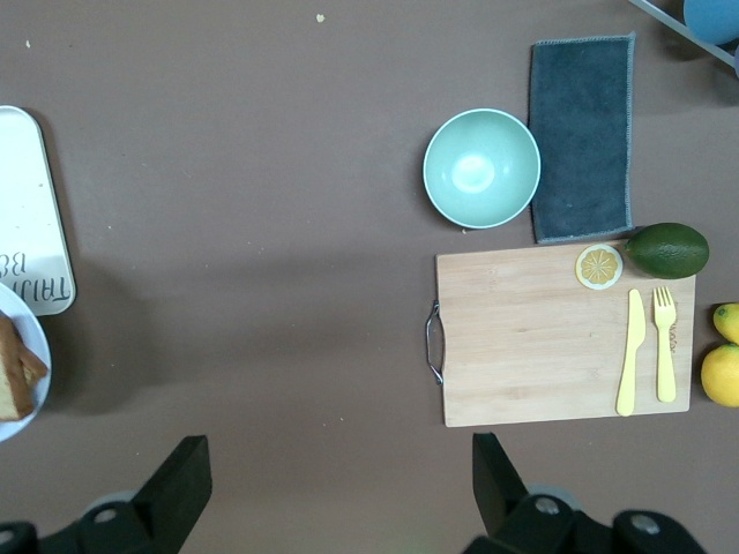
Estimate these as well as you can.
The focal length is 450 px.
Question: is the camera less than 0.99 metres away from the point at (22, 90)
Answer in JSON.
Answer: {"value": true}

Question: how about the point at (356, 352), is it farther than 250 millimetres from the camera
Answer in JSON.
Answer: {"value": true}

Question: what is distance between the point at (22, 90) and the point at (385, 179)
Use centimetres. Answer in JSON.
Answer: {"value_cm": 46.1}

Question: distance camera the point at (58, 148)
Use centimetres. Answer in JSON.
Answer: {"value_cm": 55.9}

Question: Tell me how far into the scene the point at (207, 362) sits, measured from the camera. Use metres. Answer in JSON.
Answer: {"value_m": 0.605}

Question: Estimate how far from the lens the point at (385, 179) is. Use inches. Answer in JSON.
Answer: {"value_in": 22.1}

